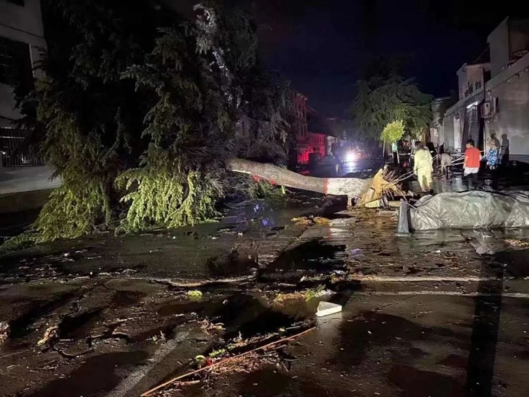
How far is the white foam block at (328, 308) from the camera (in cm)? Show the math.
Endpoints: (316, 308), (342, 310)
Real span: about 26.8 cm
Span in pixels = sqrt((342 - 316)^2 + (310 - 308)^2) = 26 px
Focal length: about 420 px
Depth = focal length * real span / span in pixels = 420 * 26.8 / 26 = 432.9 cm
